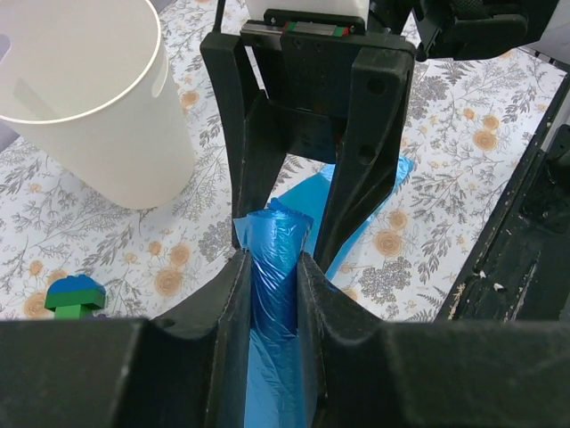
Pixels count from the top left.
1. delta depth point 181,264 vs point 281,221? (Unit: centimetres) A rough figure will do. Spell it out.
Thirty-eight centimetres
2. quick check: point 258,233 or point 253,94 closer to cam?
Point 258,233
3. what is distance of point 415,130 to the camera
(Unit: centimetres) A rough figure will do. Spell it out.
Fifty-nine centimetres
